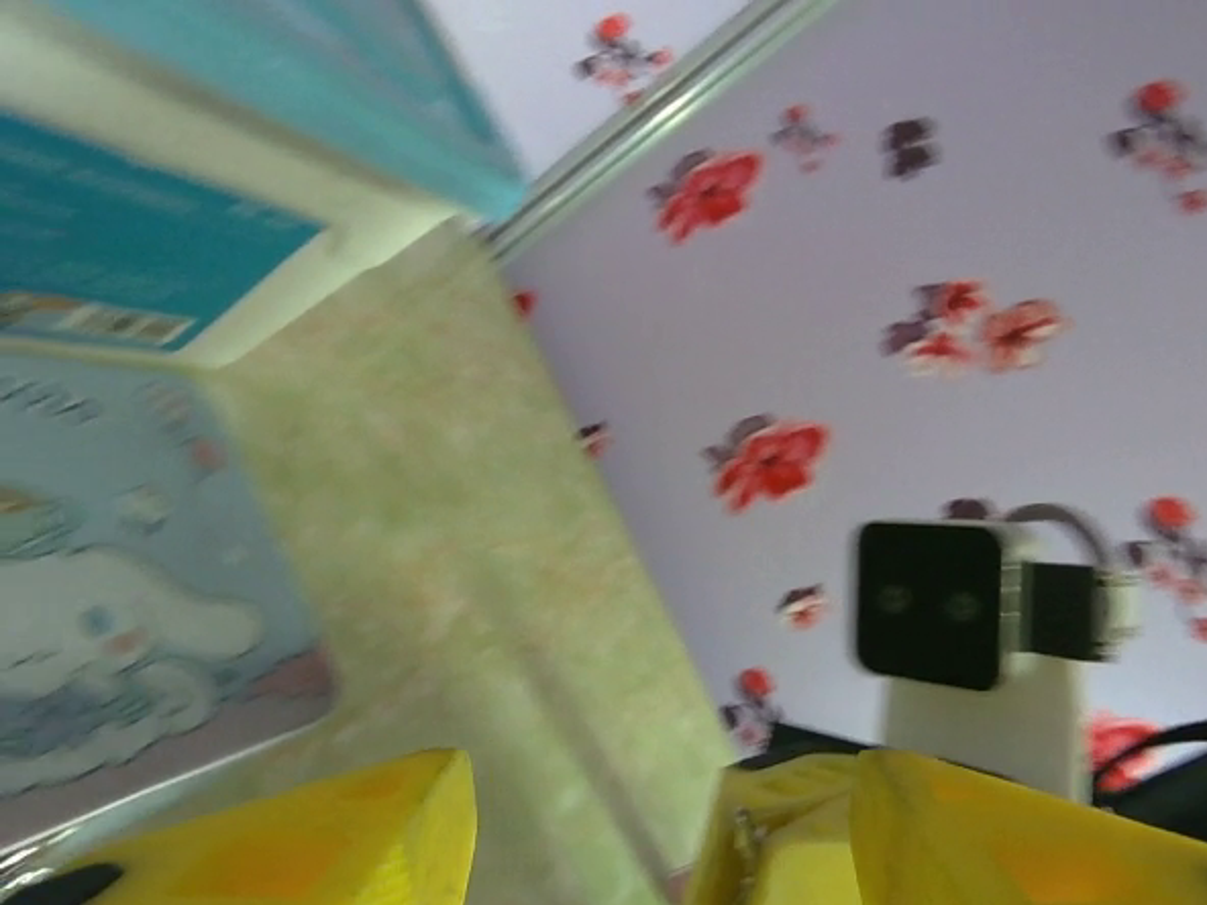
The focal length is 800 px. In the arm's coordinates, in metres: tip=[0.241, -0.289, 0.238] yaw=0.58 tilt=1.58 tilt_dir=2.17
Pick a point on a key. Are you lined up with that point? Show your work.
Key: pixel (743, 877)
Where the gripper would land, going straight down: below the image
Gap right in the image ~ 0.048 m
Gap up in the image ~ 0.019 m
Image right, in the arm's axes = (cos(yaw), sin(yaw)) = (cos(0.58), sin(0.58)) = (0.836, 0.548)
Image up, in the arm's axes = (-sin(yaw), cos(yaw)) = (-0.548, 0.836)
Move = gap right * image right + gap up * image up = 0.048 * (0.836, 0.548) + 0.019 * (-0.548, 0.836) = (0.030, 0.042) m
New position = tip + move = (0.241, -0.289) + (0.030, 0.042) = (0.271, -0.247) m
Length of the move = sqrt(0.030**2 + 0.042**2) = 0.052 m
Lined up (within 0.02 m)? 0.052 >= 0.02, so no
